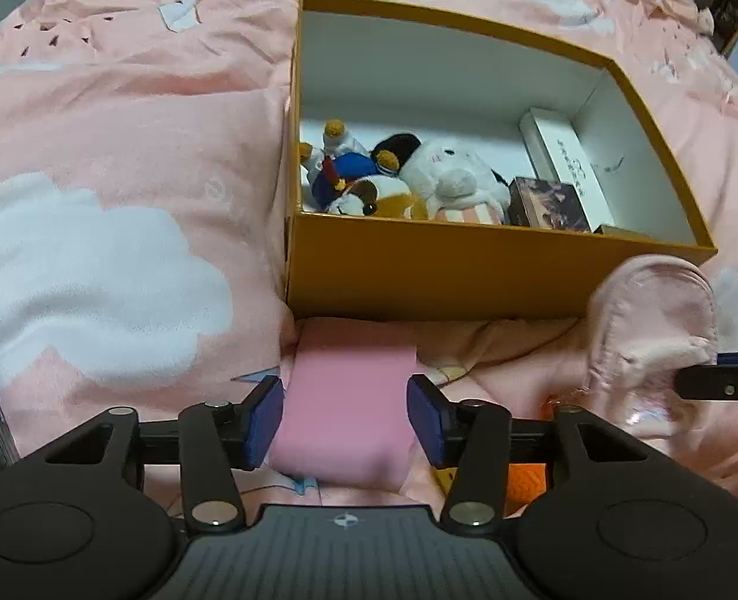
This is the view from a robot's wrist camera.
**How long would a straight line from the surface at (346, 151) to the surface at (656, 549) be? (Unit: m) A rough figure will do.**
Around 0.29 m.

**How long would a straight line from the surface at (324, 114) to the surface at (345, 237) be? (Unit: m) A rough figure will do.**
Around 0.21 m.

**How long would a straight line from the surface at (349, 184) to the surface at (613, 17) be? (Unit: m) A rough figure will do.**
Around 0.83 m.

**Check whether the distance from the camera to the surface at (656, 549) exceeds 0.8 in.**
Yes.

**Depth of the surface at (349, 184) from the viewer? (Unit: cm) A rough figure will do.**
Around 28 cm.

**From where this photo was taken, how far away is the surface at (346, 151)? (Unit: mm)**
Around 290 mm.

